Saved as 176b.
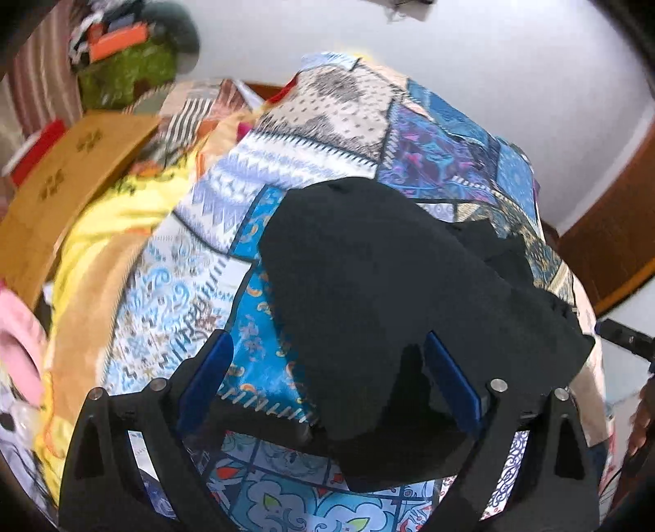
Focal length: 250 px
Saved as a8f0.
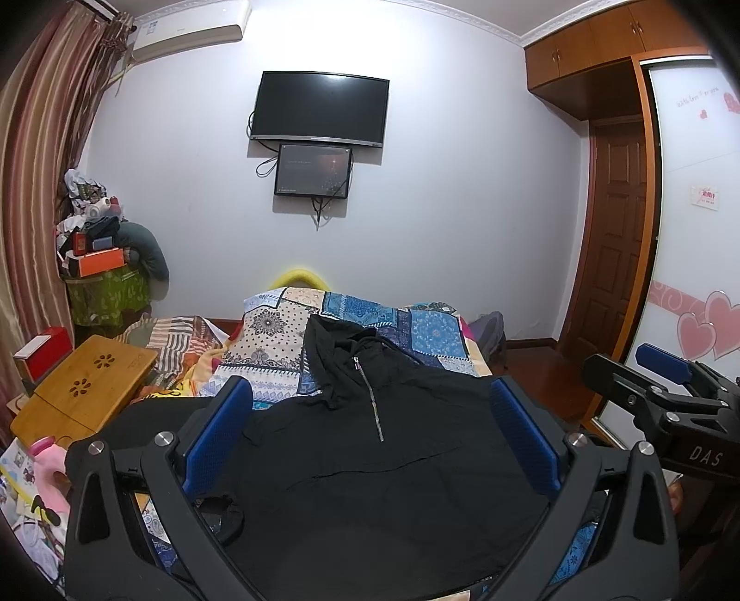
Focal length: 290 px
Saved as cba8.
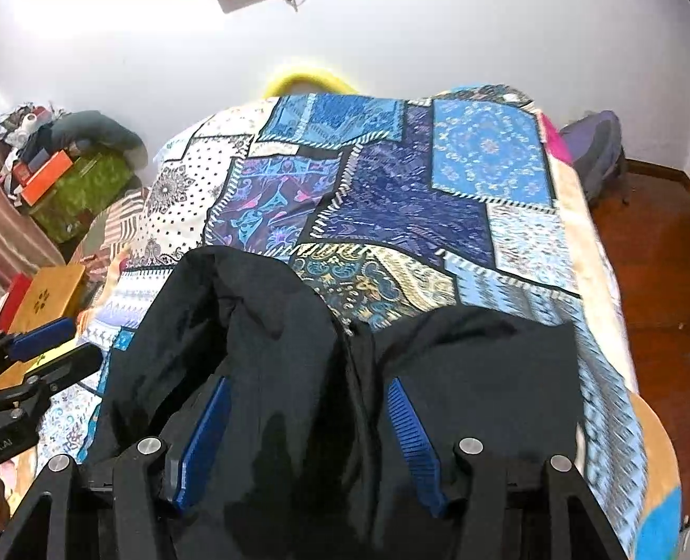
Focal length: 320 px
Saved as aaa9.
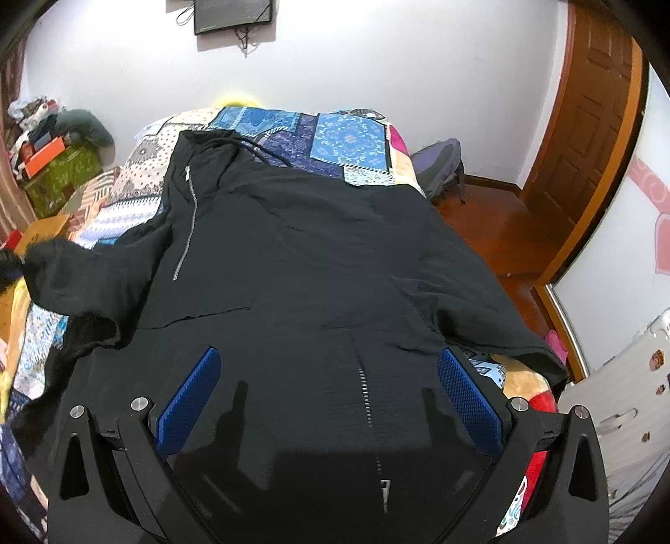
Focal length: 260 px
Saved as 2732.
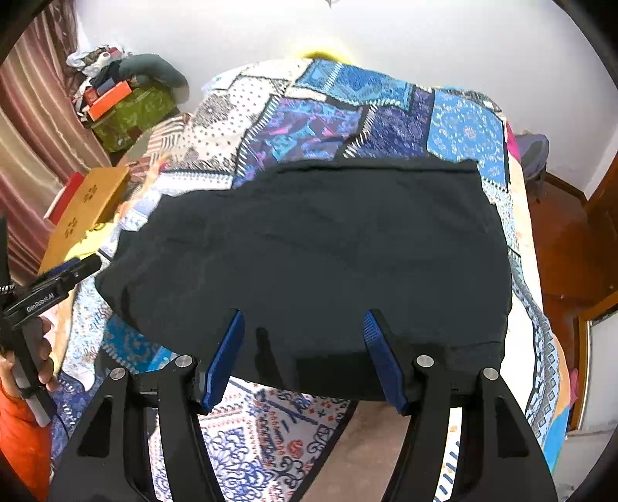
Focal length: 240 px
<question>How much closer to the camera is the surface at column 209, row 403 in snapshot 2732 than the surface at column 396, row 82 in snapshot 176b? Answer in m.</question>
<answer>0.396 metres.</answer>
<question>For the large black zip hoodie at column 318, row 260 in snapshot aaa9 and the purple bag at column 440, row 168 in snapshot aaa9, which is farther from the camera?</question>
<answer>The purple bag.</answer>
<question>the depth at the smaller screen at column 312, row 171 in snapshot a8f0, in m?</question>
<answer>Around 1.390 metres.</answer>
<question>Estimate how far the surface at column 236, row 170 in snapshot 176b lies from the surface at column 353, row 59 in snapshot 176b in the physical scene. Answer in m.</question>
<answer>Around 0.374 metres.</answer>
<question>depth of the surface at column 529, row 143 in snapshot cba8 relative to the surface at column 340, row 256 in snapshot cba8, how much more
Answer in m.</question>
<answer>Around 0.148 metres.</answer>
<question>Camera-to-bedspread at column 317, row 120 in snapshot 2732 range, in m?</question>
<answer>Around 0.380 metres.</answer>
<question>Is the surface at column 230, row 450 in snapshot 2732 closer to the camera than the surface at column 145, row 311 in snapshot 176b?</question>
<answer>Yes.</answer>
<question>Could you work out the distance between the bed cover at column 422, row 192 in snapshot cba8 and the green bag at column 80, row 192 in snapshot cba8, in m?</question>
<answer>Around 1.470 metres.</answer>
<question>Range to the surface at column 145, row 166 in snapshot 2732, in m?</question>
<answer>Around 0.716 metres.</answer>
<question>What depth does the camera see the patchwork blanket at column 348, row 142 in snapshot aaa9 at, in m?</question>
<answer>Around 0.608 metres.</answer>
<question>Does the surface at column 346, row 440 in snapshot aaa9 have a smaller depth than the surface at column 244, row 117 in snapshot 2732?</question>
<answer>Yes.</answer>
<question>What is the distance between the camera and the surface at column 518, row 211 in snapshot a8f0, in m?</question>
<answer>Around 1.776 metres.</answer>
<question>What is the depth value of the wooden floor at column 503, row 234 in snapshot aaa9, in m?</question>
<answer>Around 1.289 metres.</answer>
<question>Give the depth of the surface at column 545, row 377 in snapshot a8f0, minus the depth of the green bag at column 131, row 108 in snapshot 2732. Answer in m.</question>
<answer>0.776 metres.</answer>
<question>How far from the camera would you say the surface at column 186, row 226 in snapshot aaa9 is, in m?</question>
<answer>Around 0.331 metres.</answer>
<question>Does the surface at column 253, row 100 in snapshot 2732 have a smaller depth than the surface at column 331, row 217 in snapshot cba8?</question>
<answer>No.</answer>
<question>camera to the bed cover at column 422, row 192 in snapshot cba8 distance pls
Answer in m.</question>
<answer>Around 0.446 metres.</answer>
